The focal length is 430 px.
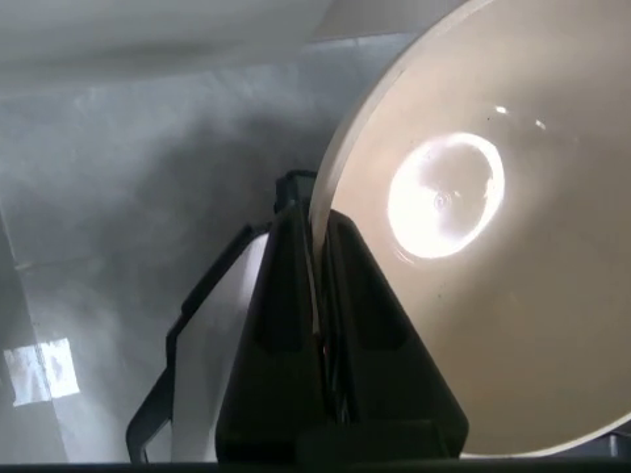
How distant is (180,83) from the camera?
56.6 centimetres

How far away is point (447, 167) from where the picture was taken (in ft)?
0.53

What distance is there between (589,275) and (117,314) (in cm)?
60.8

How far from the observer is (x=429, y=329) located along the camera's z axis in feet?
0.54

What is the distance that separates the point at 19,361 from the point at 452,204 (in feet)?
2.07

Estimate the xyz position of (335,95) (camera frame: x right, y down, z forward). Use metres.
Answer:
(0.027, -0.202, 0.618)

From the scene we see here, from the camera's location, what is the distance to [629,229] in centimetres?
15.5

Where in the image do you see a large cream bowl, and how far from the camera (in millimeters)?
[521, 237], 170 millimeters

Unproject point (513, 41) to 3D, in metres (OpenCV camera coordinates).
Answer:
(0.058, -0.057, 0.131)

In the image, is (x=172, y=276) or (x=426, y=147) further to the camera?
(x=172, y=276)

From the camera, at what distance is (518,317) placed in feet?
0.54

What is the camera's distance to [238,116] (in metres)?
0.59

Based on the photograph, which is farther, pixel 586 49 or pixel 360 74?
pixel 360 74

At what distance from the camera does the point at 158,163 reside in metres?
0.58

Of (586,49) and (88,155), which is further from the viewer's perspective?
(88,155)

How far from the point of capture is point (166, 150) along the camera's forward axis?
1.914ft

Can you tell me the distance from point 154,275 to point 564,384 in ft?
1.86
